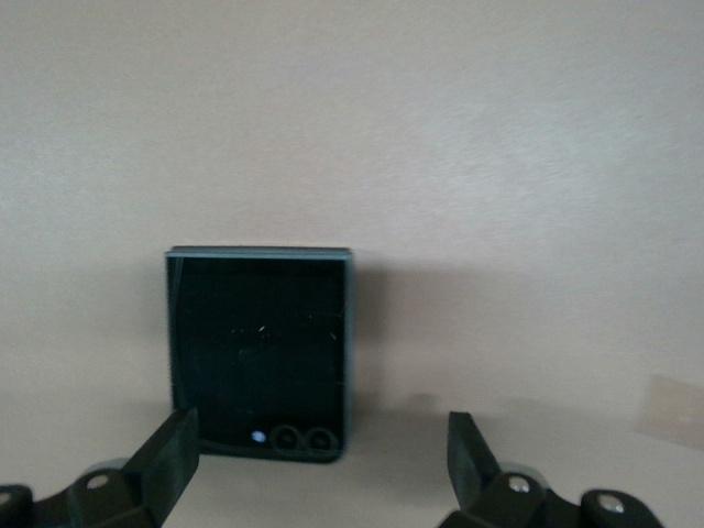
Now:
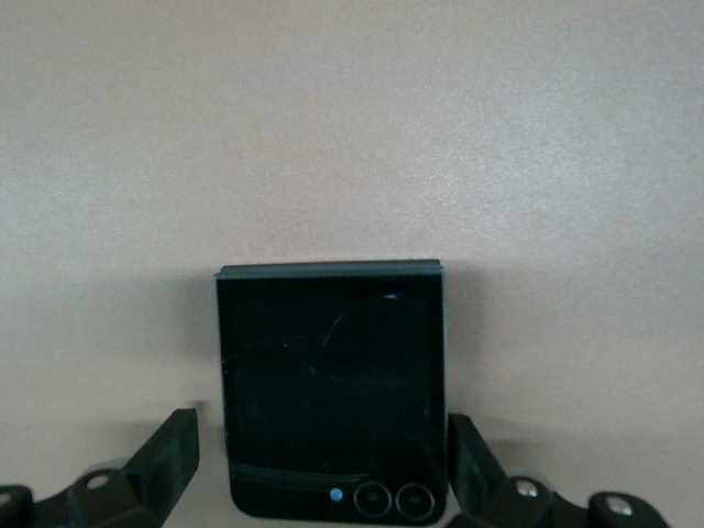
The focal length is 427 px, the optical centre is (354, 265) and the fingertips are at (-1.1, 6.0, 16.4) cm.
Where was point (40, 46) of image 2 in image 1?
[28, 43]
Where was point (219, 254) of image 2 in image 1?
[172, 235]
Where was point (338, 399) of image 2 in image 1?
[259, 359]
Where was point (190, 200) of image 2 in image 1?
[151, 187]
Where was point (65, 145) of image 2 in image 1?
[45, 132]
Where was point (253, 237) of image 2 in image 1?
[202, 222]
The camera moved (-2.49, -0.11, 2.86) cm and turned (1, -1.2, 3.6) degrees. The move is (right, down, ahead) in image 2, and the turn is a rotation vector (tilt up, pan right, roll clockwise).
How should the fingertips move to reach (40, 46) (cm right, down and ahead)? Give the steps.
Same point in image 1: (28, 43)
Lens distortion: small
Corrected for the turn = (28, 43) rotated by (-1, 1.2, -3.6) degrees = (32, 76)
Disparity in y = 76 − 46 = 30 px
Pixels from centre = 76 − 265 = -189 px
Depth = (focal length × move down − pixels from centre × move ahead) ÷ disparity = (427 × (-0.11) − (-189) × 2.86) ÷ 30 = (-46.97 − (-540.54)) ÷ 30 = 493.57 ÷ 30 = 16.5 cm
Right of the camera ≈ -12.3 cm
Down from the camera ≈ -8.6 cm
From the fingertips = (right, down, depth) − fingertips = (-12.3, -8.6, 16.5) − (-1.1, 6.0, 16.4) = (-11.2, -14.6, 0.1) cm
Would the fingertips close on that exact spot? no
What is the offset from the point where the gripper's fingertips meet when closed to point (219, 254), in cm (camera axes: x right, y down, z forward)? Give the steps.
Same point in image 1: (172, 235)
Lens distortion: small
Corrected for the turn = (172, 235) rotated by (-1, 1.2, -3.6) degrees = (181, 254)
Disparity in x = 181 − 219 = -38 px
Pixels from centre = 181 − 354 = -173 px
Depth = (focal length × move right − pixels from centre × move ahead) ÷ disparity = (427 × (-2.49) − (-173) × 2.86) ÷ (-38) = (-1063.23 − (-494.78)) ÷ (-38) = -568.45 ÷ (-38) = 15.0 cm
Right of the camera = (x − centre x) × depth ÷ focal length = (219 − 354) × 15.0 ÷ 427 = -4.7 cm
Down from the camera = (y − centre y) × depth ÷ focal length = (254 − 265) × 15.0 ÷ 427 = -0.4 cm
From the fingertips = (right, down, depth) − fingertips = (-4.7, -0.4, 15.0) − (-1.1, 6.0, 16.4) = (-3.6, -6.4, -1.4) cm
Would the fingertips close on that exact spot? no
